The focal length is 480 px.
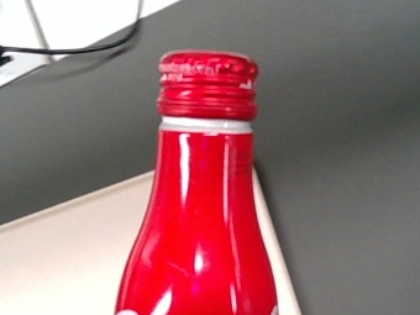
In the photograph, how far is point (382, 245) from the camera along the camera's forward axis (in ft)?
1.42

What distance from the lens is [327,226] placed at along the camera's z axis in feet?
1.46

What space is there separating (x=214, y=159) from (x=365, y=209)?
0.35 m

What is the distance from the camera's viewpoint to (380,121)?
0.44 meters

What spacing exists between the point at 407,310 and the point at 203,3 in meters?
0.35

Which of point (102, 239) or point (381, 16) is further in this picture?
point (102, 239)

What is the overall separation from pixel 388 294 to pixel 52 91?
396mm

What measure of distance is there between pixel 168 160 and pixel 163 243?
0.02m

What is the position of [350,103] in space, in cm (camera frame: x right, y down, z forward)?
(13.2, -5.0, 45.1)

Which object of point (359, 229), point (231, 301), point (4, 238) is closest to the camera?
point (231, 301)

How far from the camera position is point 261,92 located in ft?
1.54

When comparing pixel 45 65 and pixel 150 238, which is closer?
pixel 150 238

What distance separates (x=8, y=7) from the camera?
1.766 feet

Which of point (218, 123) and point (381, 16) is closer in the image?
point (218, 123)

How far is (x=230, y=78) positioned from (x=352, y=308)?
0.37 metres

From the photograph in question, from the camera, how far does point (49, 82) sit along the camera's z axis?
517 millimetres

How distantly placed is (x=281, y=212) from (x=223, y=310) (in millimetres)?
344

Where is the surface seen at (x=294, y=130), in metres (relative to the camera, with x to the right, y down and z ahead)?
(0.081, -0.025, 0.460)

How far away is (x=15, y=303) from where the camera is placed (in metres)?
0.50

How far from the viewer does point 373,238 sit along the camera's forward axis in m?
0.43

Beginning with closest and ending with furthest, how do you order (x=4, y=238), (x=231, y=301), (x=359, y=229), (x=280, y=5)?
(x=231, y=301)
(x=359, y=229)
(x=280, y=5)
(x=4, y=238)

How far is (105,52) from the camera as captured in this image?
0.51m

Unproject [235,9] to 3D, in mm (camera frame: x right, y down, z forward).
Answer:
(25, -145, 483)
